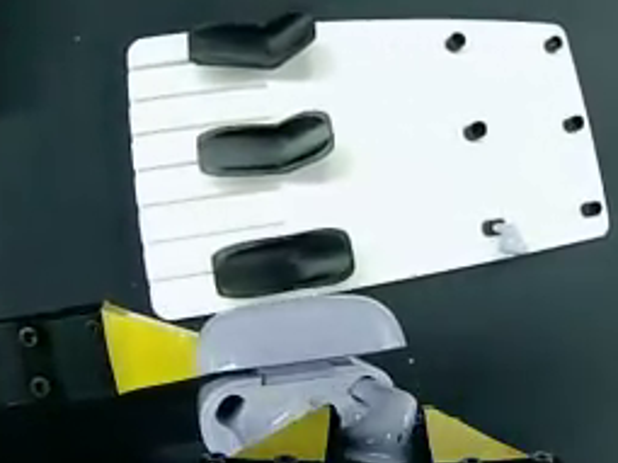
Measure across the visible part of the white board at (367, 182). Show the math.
Actual span ~ 16.0 cm
Endpoints: (340, 23), (385, 283)
Apparent span = sqrt((385 - 340)**2 + (283 - 23)**2) = 264 px
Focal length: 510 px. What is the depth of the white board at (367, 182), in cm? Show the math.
Depth = focal length * actual span / apparent span = 510 * 16.0 / 264 = 30.9 cm
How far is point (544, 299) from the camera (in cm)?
32.8
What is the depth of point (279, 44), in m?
0.257
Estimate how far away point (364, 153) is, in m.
0.294
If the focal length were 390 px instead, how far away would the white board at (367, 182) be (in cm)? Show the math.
Depth = focal length * actual span / apparent span = 390 * 16.0 / 264 = 23.6 cm
